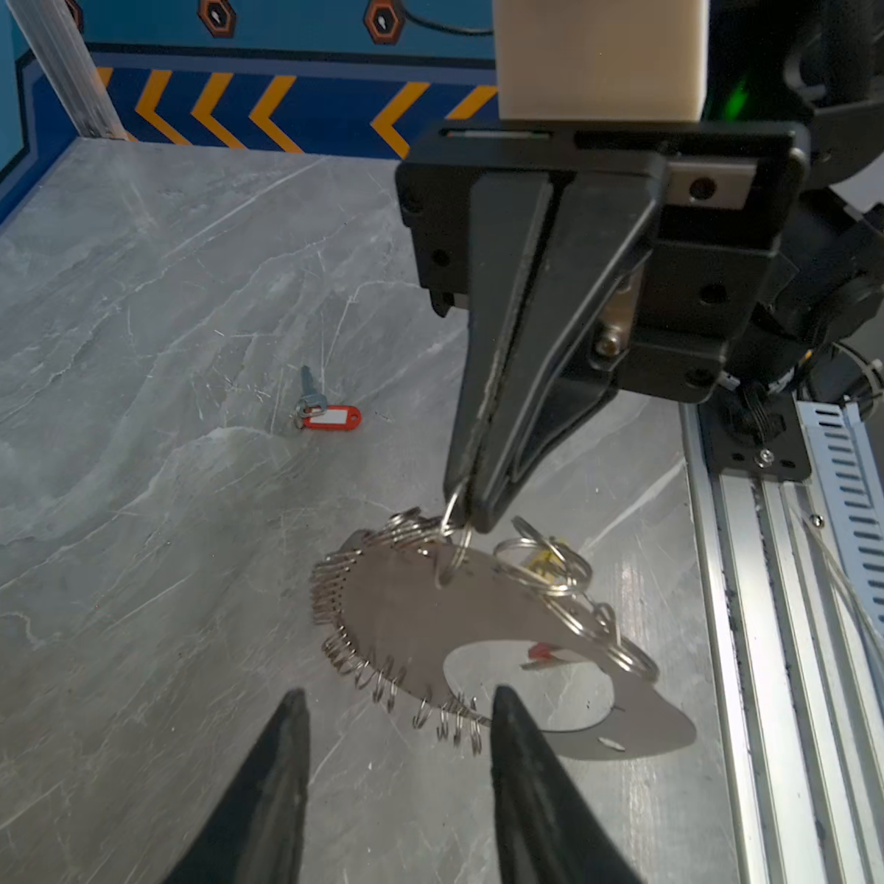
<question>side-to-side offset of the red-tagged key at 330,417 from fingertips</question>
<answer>5.3 centimetres to the left</answer>
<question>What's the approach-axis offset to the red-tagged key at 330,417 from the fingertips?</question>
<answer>30.9 centimetres</answer>
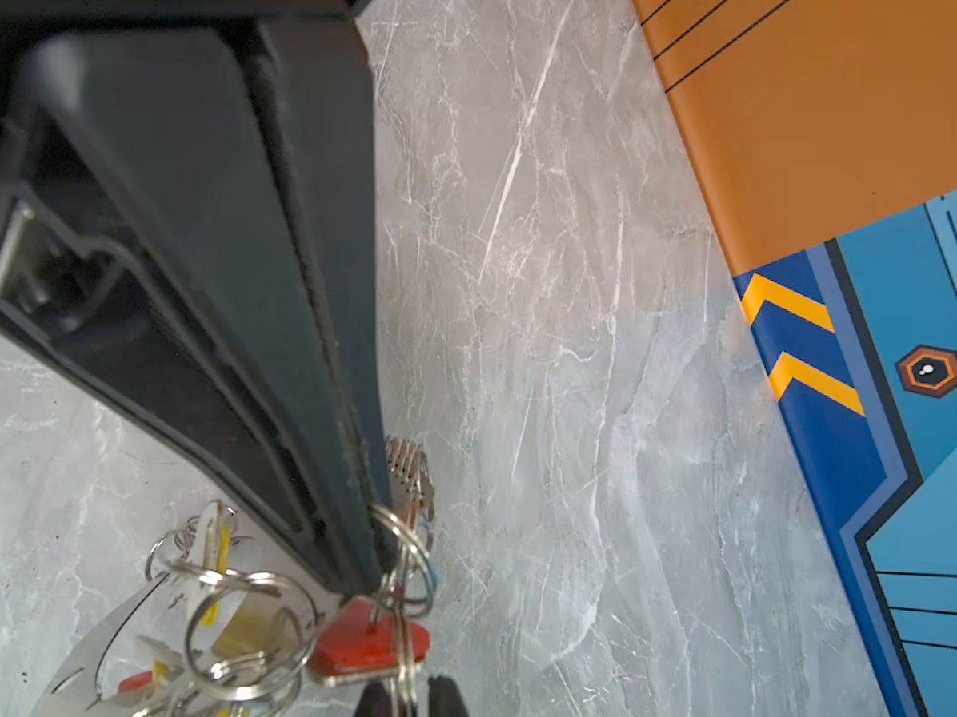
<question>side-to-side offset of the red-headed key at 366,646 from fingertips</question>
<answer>0.7 centimetres to the left</answer>
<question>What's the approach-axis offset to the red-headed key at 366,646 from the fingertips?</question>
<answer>0.7 centimetres</answer>
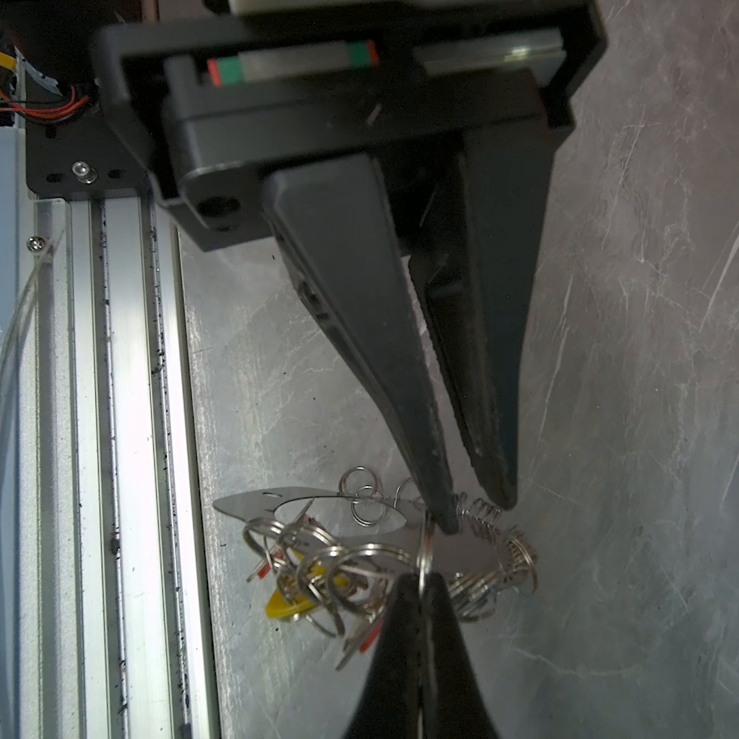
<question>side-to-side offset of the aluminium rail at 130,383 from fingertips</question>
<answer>17.5 centimetres to the left</answer>
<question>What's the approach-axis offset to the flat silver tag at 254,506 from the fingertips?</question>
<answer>12.5 centimetres</answer>
